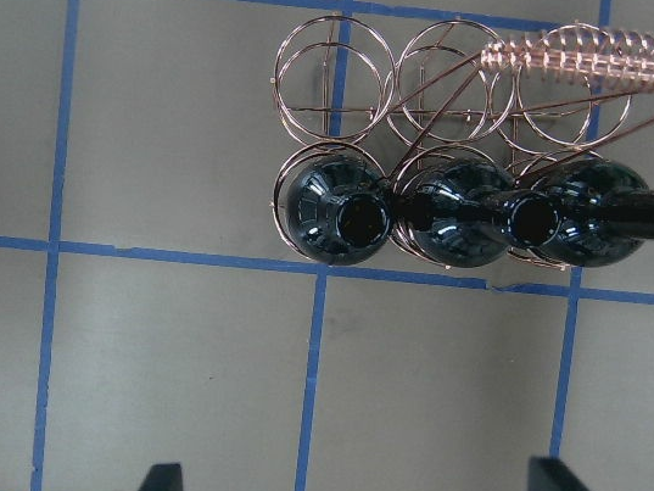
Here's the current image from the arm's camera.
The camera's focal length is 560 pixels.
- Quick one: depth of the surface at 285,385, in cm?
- The camera is 52 centimeters from the surface at 285,385.
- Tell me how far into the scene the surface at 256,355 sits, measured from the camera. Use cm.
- Around 52 centimeters.
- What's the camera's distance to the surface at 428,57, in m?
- Roughly 0.51 meters from the viewpoint.
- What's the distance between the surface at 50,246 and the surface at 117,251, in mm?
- Straight line: 60 millimeters.
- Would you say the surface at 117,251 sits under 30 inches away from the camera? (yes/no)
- Yes.
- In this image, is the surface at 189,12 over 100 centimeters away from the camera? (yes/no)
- No.
